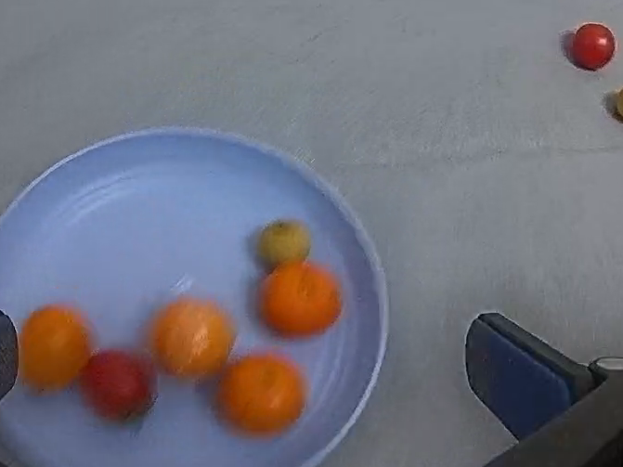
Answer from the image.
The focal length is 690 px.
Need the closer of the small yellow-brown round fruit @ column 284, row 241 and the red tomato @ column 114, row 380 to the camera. red tomato
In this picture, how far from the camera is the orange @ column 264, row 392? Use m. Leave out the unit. 0.282
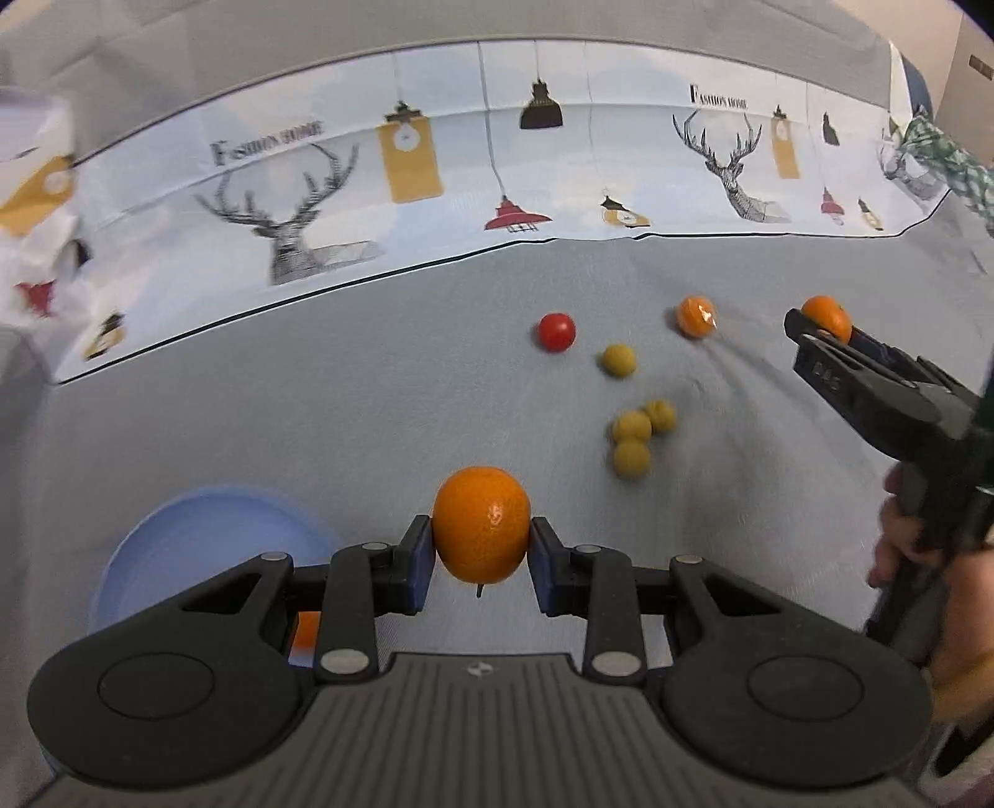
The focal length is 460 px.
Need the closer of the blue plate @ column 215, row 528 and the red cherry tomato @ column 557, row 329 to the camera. blue plate
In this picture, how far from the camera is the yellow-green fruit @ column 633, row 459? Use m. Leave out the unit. 0.299
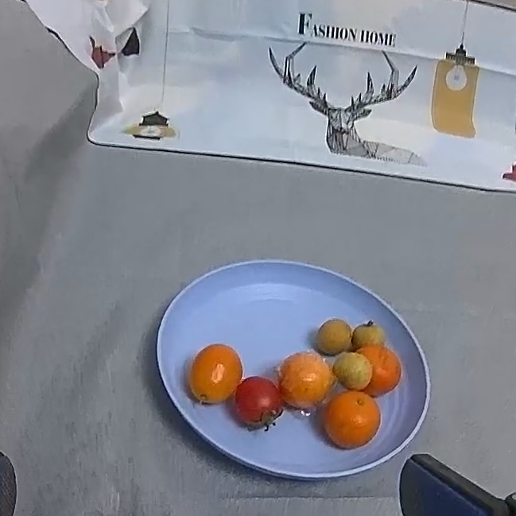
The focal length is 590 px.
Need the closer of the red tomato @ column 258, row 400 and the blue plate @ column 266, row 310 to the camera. red tomato
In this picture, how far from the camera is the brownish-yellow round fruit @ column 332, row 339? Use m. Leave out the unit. 0.429
